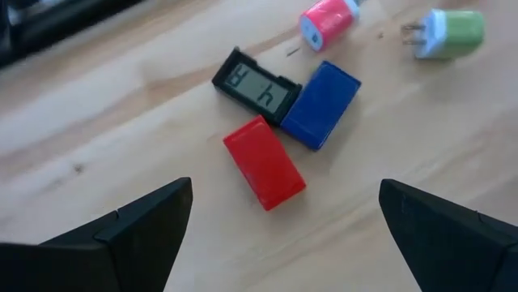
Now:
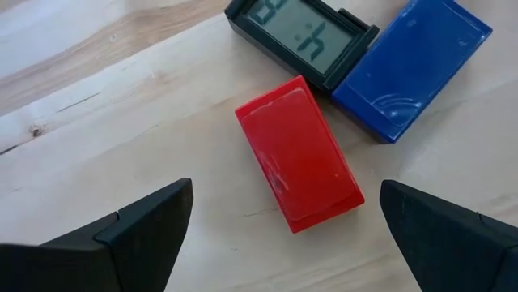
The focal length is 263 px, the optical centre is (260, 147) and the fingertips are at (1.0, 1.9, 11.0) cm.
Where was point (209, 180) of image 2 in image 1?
[207, 187]
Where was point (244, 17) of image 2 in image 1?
[223, 83]
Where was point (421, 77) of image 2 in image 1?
[329, 110]
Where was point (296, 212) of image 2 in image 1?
[266, 197]
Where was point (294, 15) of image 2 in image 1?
[253, 80]
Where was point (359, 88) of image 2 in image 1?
[296, 120]
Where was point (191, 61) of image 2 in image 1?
[190, 111]
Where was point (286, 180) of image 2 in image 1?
[258, 178]
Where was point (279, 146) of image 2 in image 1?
[252, 158]
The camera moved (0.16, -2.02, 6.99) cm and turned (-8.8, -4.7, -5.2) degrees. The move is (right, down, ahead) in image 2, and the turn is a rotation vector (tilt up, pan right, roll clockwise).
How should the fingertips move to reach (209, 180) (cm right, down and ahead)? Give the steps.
In image 1: (207, 187)
Lens distortion: small
Without the rotation = (207, 187) rotated by (8.8, 4.7, 5.2) degrees = (228, 142)
Disparity in y = 142 − 180 = -38 px
Pixels from centre = 142 − 147 = -5 px
Depth = (focal length × move down − pixels from centre × move ahead) / disparity = (263 × (-2.02) − (-5) × 6.99) / (-38) = (-531.26 − (-34.95)) / (-38) = -496.31 / (-38) = 13.1 cm
Right of the camera = (x − centre x) × depth / focal length = (209 − 260) × 13.1 / 263 = -2.5 cm
Down from the camera = (y − centre y) × depth / focal length = (180 − 147) × 13.1 / 263 = 1.6 cm
From the fingertips = (right, down, depth) − fingertips = (-2.5, 1.6, 13.1) − (1.0, 1.9, 11.0) = (-3.5, -0.3, 2.1) cm
Between the fingers? no
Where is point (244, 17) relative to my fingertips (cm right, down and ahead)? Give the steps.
In image 1: (223, 83)
Lens distortion: small
Without the rotation = (223, 83) rotated by (8.8, 4.7, 5.2) degrees = (252, 37)
Disparity in y = 37 − 17 = 20 px
Pixels from centre = 37 − 147 = -110 px
Depth = (focal length × move down − pixels from centre × move ahead) / disparity = (263 × (-2.02) − (-110) × 6.99) / 20 = (-531.26 − (-768.9)) / 20 = 237.64 / 20 = 11.9 cm
Right of the camera = (x − centre x) × depth / focal length = (244 − 260) × 11.9 / 263 = -0.7 cm
Down from the camera = (y − centre y) × depth / focal length = (17 − 147) × 11.9 / 263 = -5.9 cm
From the fingertips = (right, down, depth) − fingertips = (-0.7, -5.9, 11.9) − (1.0, 1.9, 11.0) = (-1.7, -7.8, 0.9) cm
Between the fingers? no
